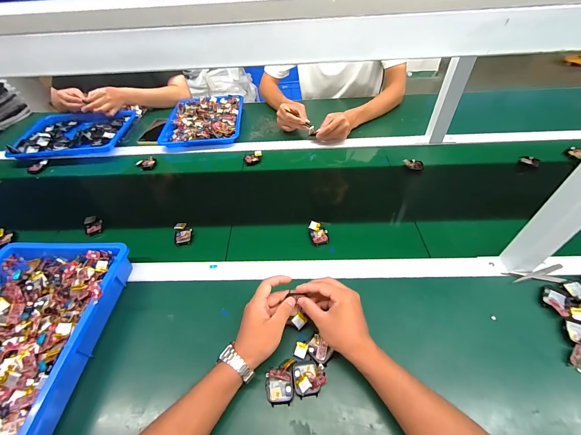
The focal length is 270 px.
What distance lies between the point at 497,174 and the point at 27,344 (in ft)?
3.50

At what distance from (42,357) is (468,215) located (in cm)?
103.0

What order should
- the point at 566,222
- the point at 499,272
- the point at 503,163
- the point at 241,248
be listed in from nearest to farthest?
1. the point at 566,222
2. the point at 499,272
3. the point at 241,248
4. the point at 503,163

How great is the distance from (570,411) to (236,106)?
1036mm

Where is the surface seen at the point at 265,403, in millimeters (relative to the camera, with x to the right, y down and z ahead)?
(-35, 261, 384)

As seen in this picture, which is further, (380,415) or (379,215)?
(379,215)

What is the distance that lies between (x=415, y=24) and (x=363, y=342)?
37.3 cm

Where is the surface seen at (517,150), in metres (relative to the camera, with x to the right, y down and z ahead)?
(0.579, -0.171, 0.700)

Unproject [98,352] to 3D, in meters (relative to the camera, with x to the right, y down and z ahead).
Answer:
(-0.308, 0.218, 0.441)

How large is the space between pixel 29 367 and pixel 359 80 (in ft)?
3.54

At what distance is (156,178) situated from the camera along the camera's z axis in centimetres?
126.5

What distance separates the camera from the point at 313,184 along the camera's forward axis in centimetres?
128.9

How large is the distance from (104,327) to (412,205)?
36.13 inches

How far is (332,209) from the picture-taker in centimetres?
125.0

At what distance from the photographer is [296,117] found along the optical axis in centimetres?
79.4

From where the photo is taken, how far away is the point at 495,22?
25.8cm

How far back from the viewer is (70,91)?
888mm

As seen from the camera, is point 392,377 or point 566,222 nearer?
point 392,377

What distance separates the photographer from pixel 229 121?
865mm

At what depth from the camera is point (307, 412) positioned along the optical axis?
378mm

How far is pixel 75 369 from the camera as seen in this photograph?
0.40 meters

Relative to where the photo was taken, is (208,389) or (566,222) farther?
(566,222)

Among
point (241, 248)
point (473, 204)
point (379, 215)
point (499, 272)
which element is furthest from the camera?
point (379, 215)
